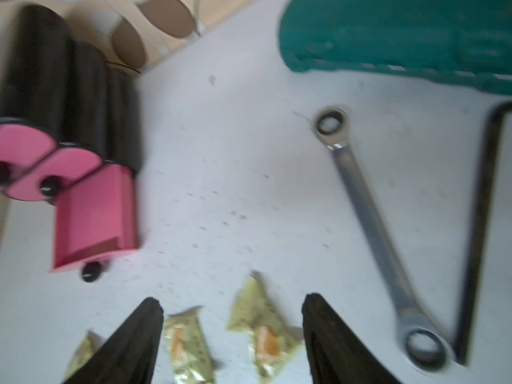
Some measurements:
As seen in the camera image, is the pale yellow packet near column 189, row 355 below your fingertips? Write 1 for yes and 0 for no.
1.
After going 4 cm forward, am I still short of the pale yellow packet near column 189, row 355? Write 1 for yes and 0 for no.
1
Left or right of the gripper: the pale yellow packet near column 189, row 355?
Should be left.
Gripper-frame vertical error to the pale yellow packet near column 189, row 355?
Go 19.3 cm down.
